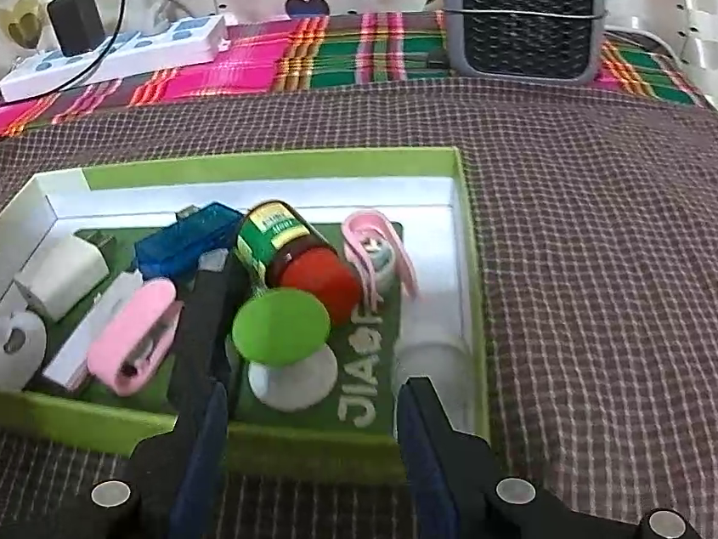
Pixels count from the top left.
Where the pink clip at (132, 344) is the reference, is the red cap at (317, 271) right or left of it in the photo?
right
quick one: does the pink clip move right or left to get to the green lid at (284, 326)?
right
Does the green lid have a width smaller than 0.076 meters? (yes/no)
yes
